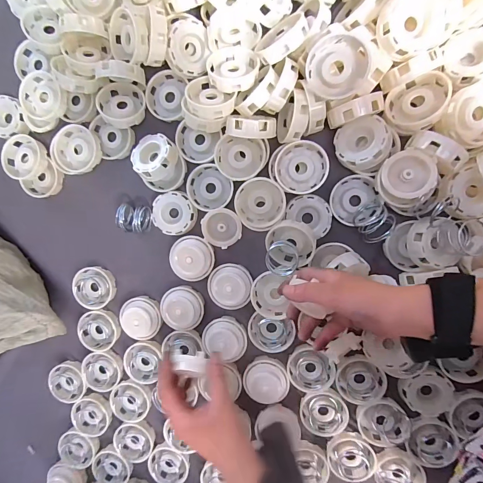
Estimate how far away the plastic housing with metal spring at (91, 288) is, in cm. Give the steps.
Opposite edges: (71, 287), (116, 287)
Physical span ≈ 7.0 cm
Span in pixels = 116 - 71 = 45 px
Focal length ≈ 310 px
Distance from the camera = focal length · physical span / span in pixels = 310 · 7.0 / 45 = 48.2 cm
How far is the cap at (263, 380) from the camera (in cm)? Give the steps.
Opposite edges: (266, 355), (266, 404)
Physical span ≈ 6.9 cm
Span in pixels = 404 - 355 = 49 px
Distance from the camera = focal length · physical span / span in pixels = 310 · 6.9 / 49 = 43.7 cm
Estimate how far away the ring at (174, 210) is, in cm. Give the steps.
Opposite edges: (151, 213), (197, 213)
Physical span ≈ 6.6 cm
Span in pixels = 197 - 151 = 46 px
Distance from the camera = focal length · physical span / span in pixels = 310 · 6.6 / 46 = 44.5 cm
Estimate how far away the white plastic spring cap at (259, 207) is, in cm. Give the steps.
Opposite edges: (259, 177), (259, 231)
Physical span ≈ 6.9 cm
Span in pixels = 231 - 177 = 54 px
Distance from the camera = focal length · physical span / span in pixels = 310 · 6.9 / 54 = 39.6 cm
